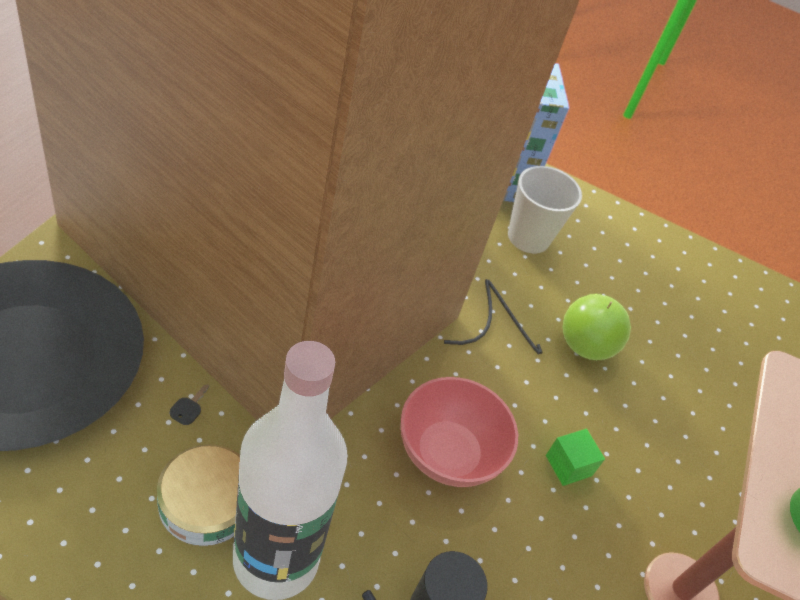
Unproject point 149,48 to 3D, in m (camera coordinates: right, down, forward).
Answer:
(-0.183, -0.184, 0.602)

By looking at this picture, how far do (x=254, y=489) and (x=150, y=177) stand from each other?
0.295 m

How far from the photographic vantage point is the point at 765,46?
2988mm

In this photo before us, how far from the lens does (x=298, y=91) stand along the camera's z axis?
508 millimetres

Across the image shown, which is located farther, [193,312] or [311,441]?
[193,312]

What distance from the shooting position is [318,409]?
1.712 feet

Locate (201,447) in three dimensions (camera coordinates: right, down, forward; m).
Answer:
(-0.179, 0.133, 0.743)

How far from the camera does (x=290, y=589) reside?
2.271ft

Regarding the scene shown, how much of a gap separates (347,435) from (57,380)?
0.285 m

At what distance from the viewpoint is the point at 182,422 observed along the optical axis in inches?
31.12

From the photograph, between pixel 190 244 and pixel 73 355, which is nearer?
pixel 190 244

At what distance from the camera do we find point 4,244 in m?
1.336

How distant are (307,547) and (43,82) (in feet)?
1.591

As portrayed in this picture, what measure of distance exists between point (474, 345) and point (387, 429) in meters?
0.154

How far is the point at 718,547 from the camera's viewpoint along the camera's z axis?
2.304ft

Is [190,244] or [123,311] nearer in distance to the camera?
[190,244]

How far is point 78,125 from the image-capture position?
753 mm
